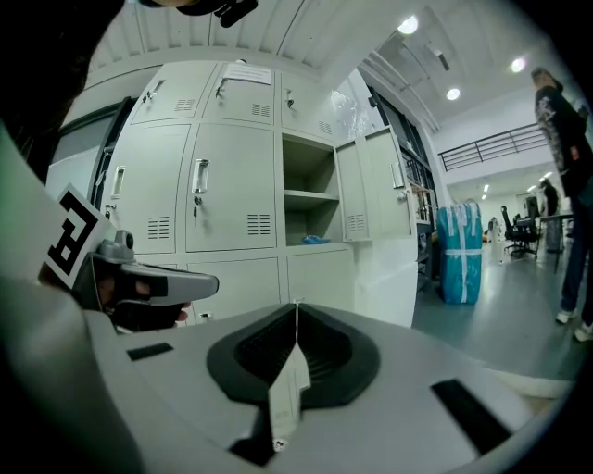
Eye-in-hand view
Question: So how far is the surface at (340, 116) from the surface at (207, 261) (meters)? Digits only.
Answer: 0.895

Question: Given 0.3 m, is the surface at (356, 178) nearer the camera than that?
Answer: no

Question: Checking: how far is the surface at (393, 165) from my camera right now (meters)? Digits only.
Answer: 0.400

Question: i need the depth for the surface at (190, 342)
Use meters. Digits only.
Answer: 0.042

